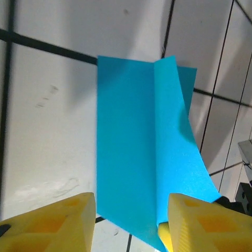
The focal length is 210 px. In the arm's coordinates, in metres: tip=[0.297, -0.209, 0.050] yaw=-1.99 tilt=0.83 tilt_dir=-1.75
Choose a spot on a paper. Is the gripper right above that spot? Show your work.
Paper: at (133, 158)
Spot straight below the gripper: (80, 172)
Gap right in the image ≈ 0.044 m
Gap up in the image ≈ -0.005 m (measured in the arm's xy plane; from this camera angle, the point appears above the landing spot)
Image right, in the arm's axes = (cos(yaw), sin(yaw)) = (cos(-1.99), sin(-1.99)) = (-0.407, -0.913)
Image up, in the arm's axes = (-sin(yaw), cos(yaw)) = (0.913, -0.407)
Move = gap right × image right + gap up × image up = 0.044 × (-0.407, -0.913) + (-0.005) × (0.913, -0.407) = (-0.022, -0.038) m
Target = tip + move = (0.297, -0.209) + (-0.022, -0.038) = (0.275, -0.247) m
Length of the move = √((-0.022)² + (-0.038)²) = 0.044 m
Lined up (within 0.02 m)? 0.044 ≥ 0.02, so no
